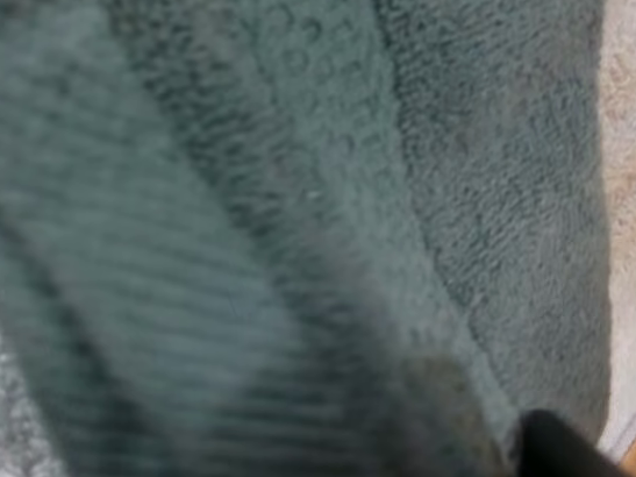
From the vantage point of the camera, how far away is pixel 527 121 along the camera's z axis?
15.6 centimetres

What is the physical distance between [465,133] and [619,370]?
0.177m

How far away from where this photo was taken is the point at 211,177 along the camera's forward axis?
0.301 feet

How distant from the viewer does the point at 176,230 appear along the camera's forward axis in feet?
0.294

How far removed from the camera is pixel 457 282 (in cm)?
14.9

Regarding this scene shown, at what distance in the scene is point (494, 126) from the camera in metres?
0.148

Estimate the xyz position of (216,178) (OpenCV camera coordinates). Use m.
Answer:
(-0.013, -0.008, 0.092)

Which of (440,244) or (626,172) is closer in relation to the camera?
(440,244)

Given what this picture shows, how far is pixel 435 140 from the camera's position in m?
0.137

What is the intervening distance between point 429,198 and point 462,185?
0.011 meters

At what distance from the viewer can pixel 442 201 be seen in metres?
0.142

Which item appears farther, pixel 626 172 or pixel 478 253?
pixel 626 172

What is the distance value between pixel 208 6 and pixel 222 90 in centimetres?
1.0

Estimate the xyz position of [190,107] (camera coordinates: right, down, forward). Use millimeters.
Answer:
(-16, -17, 89)

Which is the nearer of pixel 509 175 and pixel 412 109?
pixel 412 109

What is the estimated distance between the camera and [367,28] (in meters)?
0.115

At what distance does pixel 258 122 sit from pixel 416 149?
1.87 inches
